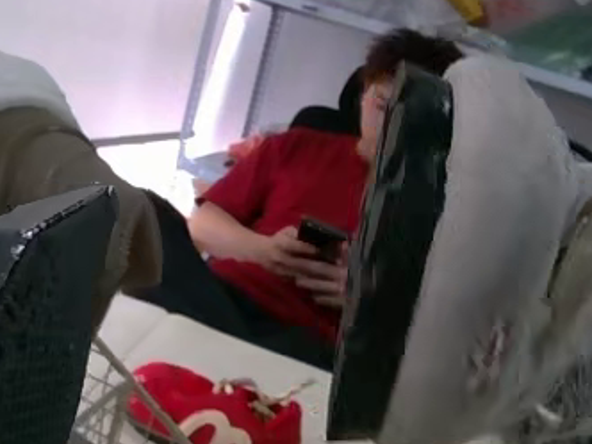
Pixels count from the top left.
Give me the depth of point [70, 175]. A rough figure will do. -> 8in
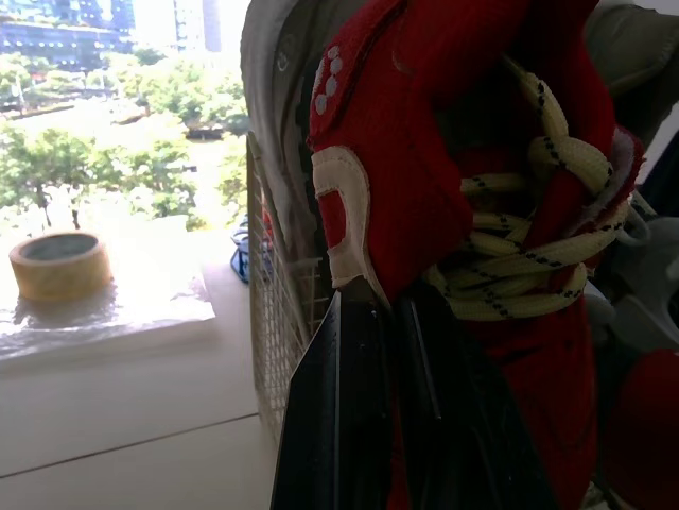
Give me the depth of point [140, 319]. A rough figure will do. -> 17in
